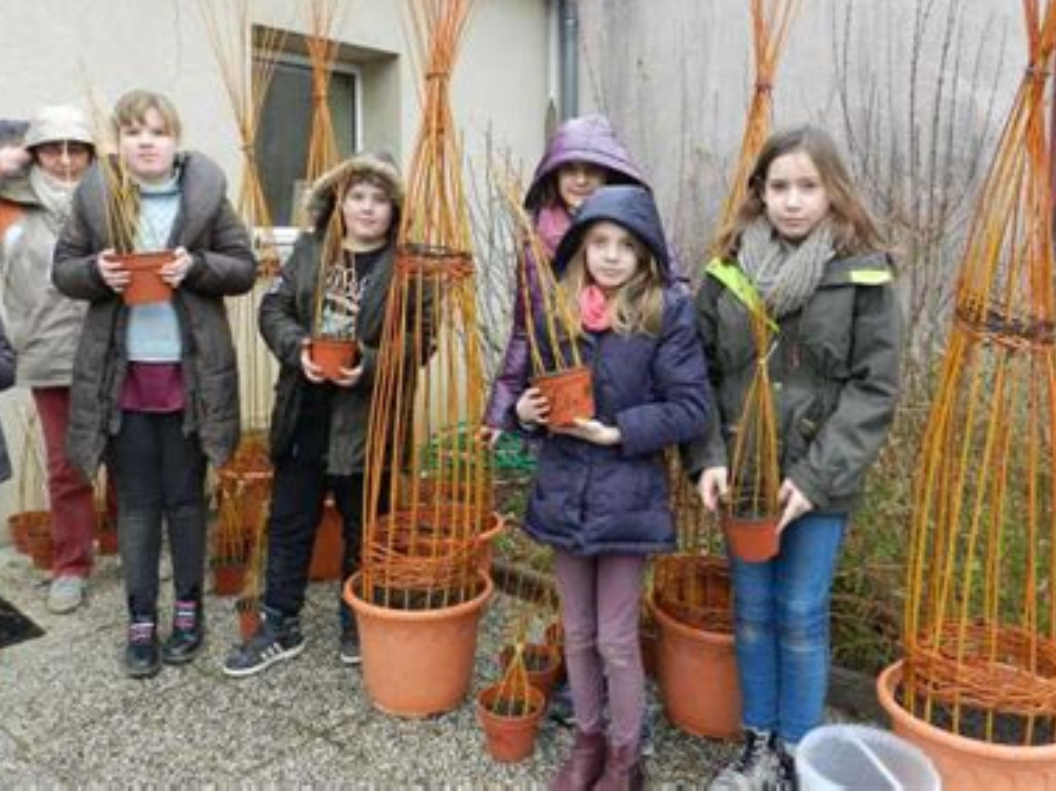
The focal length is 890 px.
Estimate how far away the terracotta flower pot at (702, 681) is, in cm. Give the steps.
Edge pixels: (653, 606), (732, 740)
Real size ≈ 40.2 cm
Apparent size = sqrt((732 - 653)^2 + (740 - 606)^2) = 156 px
Depth = focal length * real size / apparent size = 890 * 40.2 / 156 = 229.3 cm
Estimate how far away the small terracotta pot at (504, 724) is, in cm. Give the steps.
Edge pixels: (494, 688), (494, 761)
Real size ≈ 18.0 cm
Apparent size = 761 - 688 = 73 px
Depth = focal length * real size / apparent size = 890 * 18.0 / 73 = 219.5 cm
